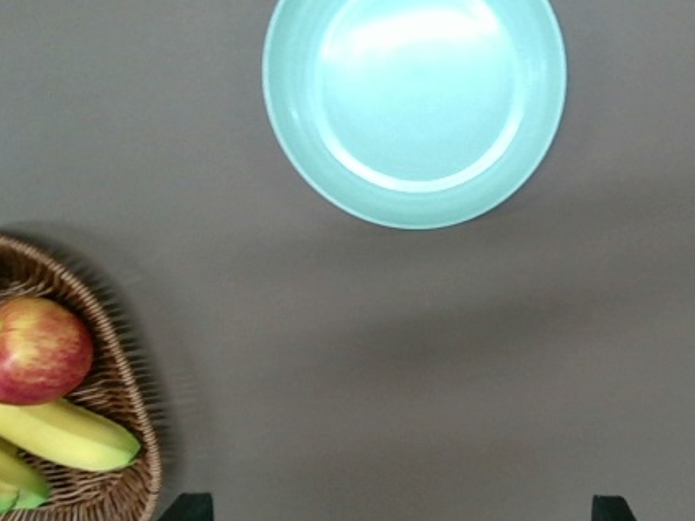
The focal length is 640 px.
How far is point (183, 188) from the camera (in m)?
0.461
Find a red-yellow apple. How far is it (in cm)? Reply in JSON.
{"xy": [27, 350], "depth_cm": 41.6}
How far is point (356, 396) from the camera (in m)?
0.502
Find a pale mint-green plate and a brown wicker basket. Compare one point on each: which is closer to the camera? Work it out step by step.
Pale mint-green plate: at (415, 70), depth ≈ 43.6 cm
Brown wicker basket: at (86, 498), depth ≈ 51.7 cm
Depths: 43.6 < 51.7
Closer to the camera: pale mint-green plate
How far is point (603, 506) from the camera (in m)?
0.145
